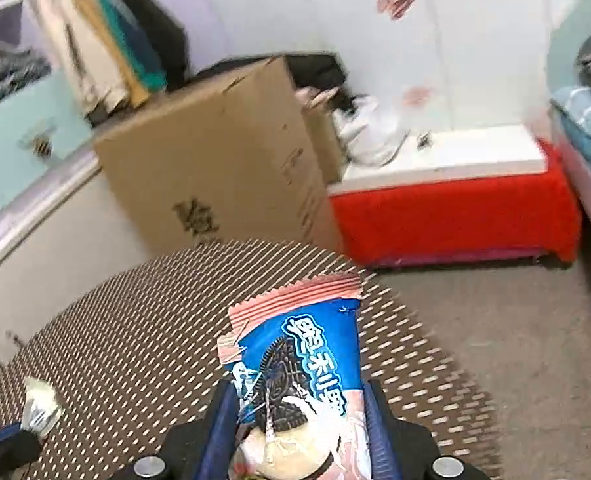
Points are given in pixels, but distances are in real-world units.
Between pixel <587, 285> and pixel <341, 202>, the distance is 86.1 cm.
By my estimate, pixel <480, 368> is 97.7 cm from the camera.
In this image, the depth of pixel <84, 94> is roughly 99.3 cm.
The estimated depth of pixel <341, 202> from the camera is 124.4 cm.
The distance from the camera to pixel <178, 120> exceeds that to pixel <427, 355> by 55.5 cm.
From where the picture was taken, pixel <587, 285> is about 106.4 cm away.
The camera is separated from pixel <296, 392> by 12.0 cm.
